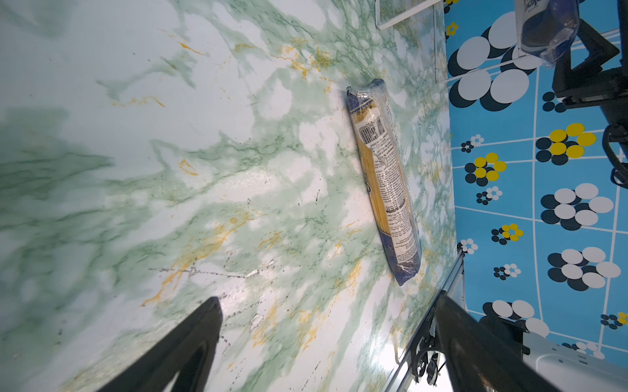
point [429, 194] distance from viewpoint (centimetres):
48.0
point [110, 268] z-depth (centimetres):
11.3
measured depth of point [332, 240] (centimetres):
24.1
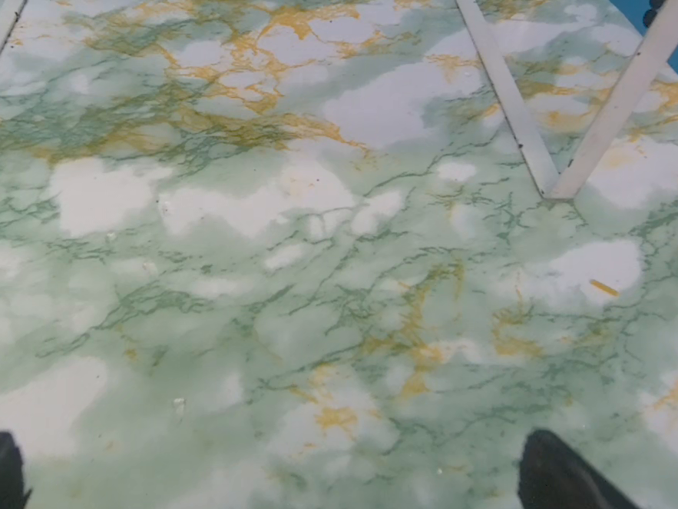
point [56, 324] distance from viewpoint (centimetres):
18.4
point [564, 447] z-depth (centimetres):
8.9
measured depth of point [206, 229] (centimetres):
21.2
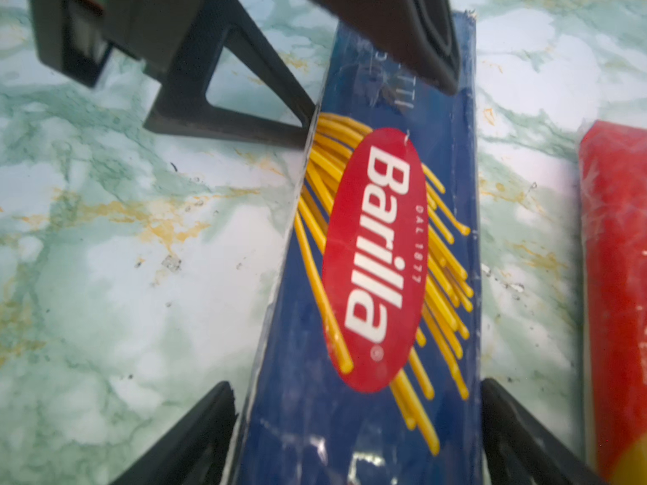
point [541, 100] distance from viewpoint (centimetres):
15.0
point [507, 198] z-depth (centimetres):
13.0
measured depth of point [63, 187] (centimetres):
16.3
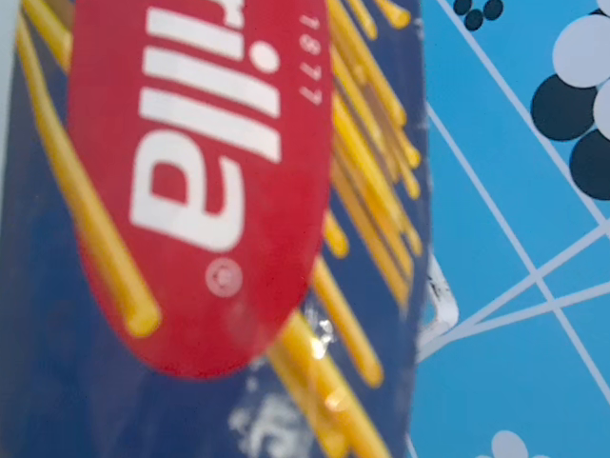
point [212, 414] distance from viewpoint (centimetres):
6.2
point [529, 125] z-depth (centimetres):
38.8
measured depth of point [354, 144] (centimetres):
7.7
